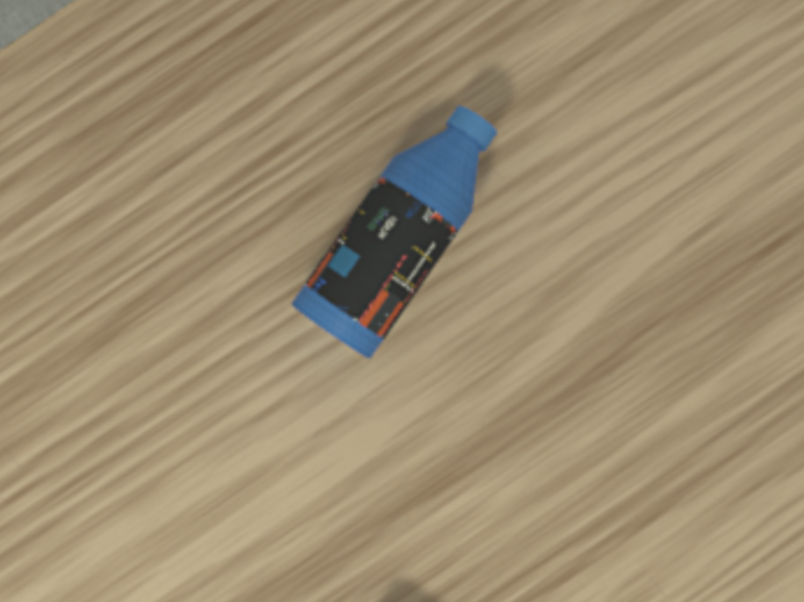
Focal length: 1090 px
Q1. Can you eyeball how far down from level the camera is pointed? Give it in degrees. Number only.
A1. 88

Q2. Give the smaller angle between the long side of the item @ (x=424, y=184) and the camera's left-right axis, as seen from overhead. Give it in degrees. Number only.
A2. 55

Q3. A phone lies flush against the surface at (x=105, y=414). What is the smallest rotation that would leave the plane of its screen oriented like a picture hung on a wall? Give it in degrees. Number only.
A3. 90

